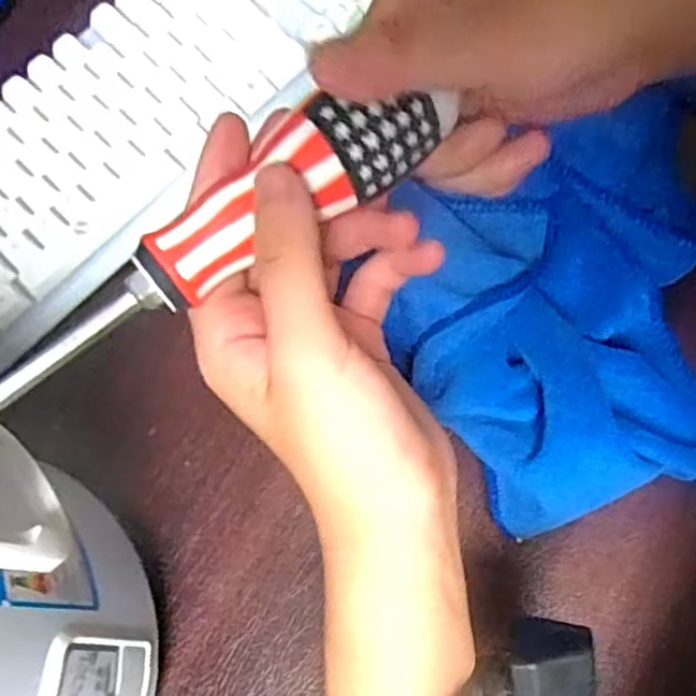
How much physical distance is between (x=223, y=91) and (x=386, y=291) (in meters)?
0.231

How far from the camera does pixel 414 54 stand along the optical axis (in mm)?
220

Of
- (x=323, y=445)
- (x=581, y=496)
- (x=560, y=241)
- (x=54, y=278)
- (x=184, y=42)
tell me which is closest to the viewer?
(x=323, y=445)

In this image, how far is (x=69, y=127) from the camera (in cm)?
45.5

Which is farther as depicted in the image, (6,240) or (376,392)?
(6,240)

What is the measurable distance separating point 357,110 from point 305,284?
5.5 cm

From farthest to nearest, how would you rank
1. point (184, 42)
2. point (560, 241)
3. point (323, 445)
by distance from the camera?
point (184, 42)
point (560, 241)
point (323, 445)

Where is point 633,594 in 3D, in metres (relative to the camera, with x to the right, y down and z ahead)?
(0.137, 0.118, 0.318)

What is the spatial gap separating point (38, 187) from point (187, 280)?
25.6 cm

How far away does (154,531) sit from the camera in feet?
1.215

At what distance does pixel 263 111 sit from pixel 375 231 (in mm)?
216

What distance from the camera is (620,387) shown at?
335 millimetres

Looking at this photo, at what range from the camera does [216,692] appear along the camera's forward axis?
331 millimetres

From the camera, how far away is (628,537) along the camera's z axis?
0.327 meters

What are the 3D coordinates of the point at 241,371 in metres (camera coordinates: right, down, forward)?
(-0.032, 0.009, 0.229)

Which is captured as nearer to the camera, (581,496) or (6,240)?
(581,496)

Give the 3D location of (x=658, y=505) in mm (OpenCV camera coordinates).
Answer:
(152, 77, 328)

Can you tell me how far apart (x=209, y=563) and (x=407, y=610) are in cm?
16.9

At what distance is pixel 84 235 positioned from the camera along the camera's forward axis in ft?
1.387

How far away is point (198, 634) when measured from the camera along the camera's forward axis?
0.344 m

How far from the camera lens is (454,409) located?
32.4 cm

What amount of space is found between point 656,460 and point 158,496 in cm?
24.9

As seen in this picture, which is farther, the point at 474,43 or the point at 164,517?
the point at 164,517
